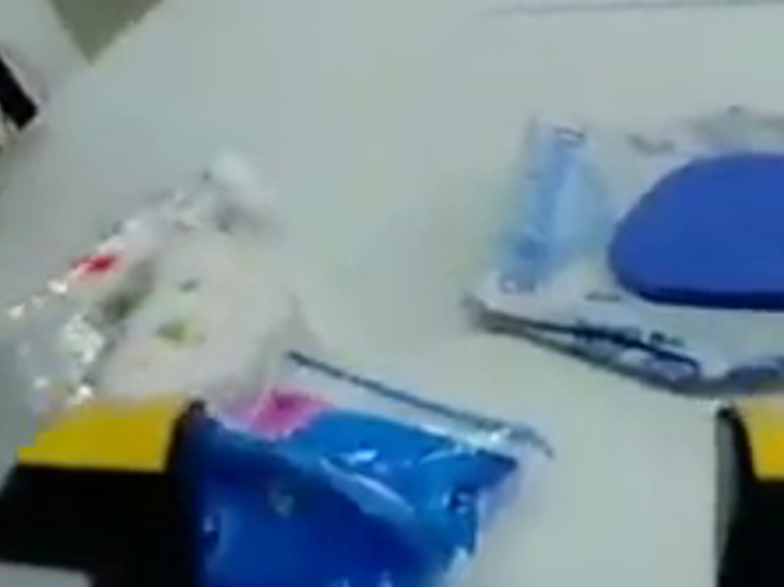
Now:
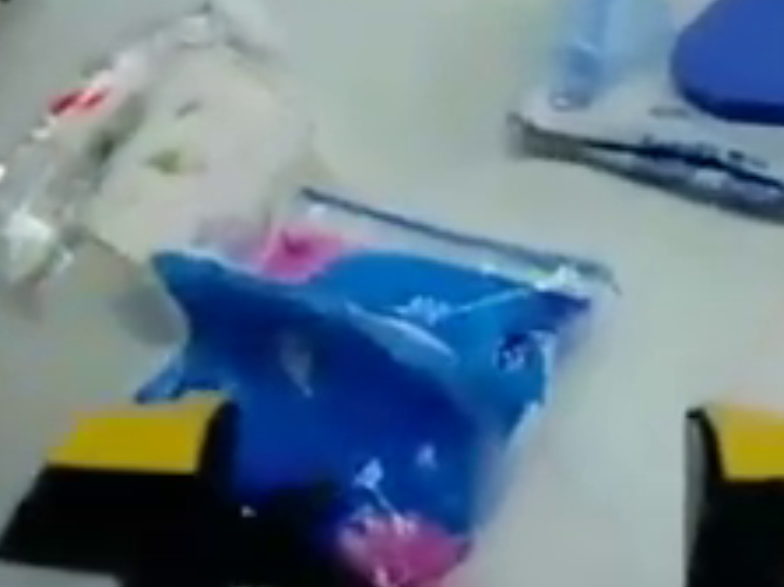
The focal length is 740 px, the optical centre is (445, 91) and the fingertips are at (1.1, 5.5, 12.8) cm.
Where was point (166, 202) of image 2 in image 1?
[172, 367]
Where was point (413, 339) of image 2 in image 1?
[376, 495]
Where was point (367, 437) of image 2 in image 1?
[335, 566]
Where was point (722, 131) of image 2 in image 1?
[648, 314]
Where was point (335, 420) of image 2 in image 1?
[309, 550]
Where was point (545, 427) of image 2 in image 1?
[477, 573]
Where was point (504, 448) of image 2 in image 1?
[442, 583]
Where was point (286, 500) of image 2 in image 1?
out of view
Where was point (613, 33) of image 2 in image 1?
[559, 220]
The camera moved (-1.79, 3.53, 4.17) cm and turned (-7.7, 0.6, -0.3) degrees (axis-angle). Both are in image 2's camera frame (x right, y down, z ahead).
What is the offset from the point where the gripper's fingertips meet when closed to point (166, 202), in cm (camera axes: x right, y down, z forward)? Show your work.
Same point in image 1: (172, 367)
Lens distortion: too large to triangulate
Depth: about 23.4 cm
Right of the camera: about -9.4 cm
Down from the camera: about 3.7 cm
Offset = (right, down, depth) - fingertips = (-9.4, 3.7, 23.4) - (1.1, 5.5, 12.8) = (-10.5, -1.8, 10.6) cm
Would the fingertips close on that exact spot? no
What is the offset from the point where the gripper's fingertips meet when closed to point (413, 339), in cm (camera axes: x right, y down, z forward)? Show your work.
Same point in image 1: (376, 495)
Lens distortion: too large to triangulate
Depth: about 19.0 cm
Right of the camera: about -0.9 cm
Down from the camera: about 6.6 cm
Offset = (right, down, depth) - fingertips = (-0.9, 6.6, 19.0) - (1.1, 5.5, 12.8) = (-2.0, 1.1, 6.2) cm
Would the fingertips close on that exact spot? no
